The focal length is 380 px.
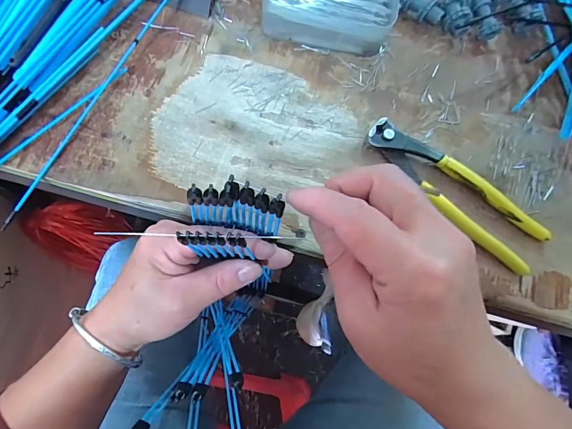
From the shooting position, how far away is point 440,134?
35.4cm

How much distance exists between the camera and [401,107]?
1.167 feet

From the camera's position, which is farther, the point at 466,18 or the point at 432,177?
the point at 466,18

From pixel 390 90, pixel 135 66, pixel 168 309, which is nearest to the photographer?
pixel 168 309

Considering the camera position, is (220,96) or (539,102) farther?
(539,102)

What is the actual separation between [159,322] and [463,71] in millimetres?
353

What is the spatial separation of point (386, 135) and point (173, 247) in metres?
0.21

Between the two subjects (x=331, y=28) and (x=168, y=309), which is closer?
(x=168, y=309)

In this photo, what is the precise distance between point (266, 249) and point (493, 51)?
1.063 ft

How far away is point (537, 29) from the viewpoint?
402mm

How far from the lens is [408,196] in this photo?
0.563ft

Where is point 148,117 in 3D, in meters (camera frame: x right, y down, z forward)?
(-0.121, -0.085, 0.318)

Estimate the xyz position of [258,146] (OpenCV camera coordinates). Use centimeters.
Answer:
(-2.5, -5.9, 32.6)

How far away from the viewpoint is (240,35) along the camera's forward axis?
1.159 ft

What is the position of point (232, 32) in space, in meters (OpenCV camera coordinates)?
(-0.052, -0.173, 0.353)

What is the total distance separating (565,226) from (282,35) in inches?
11.66

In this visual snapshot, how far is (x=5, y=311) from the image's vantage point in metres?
0.45

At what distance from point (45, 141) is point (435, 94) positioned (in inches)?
13.77

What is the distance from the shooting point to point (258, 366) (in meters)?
1.00

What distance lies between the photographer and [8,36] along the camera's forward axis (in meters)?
0.27

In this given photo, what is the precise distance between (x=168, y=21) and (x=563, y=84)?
37.4 cm

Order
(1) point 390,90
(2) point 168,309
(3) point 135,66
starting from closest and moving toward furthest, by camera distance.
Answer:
(2) point 168,309 → (3) point 135,66 → (1) point 390,90

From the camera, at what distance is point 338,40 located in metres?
0.35
